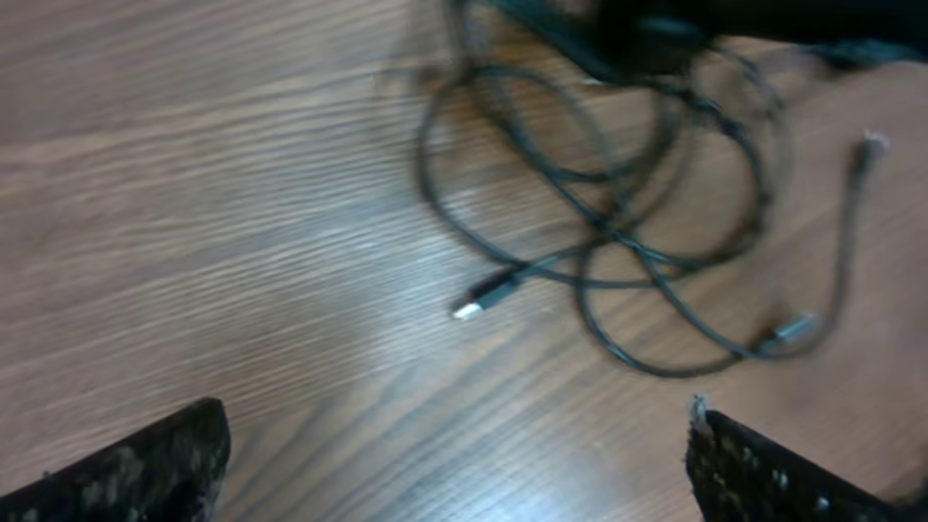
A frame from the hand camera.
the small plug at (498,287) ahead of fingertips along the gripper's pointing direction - 16 cm
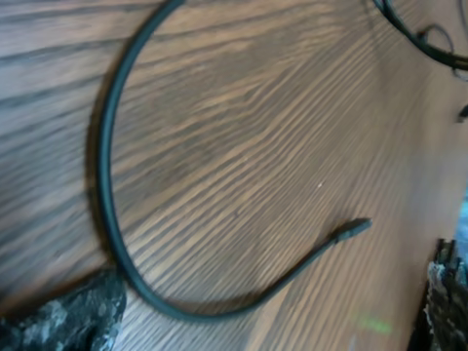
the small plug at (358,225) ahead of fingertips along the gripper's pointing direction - 12 cm
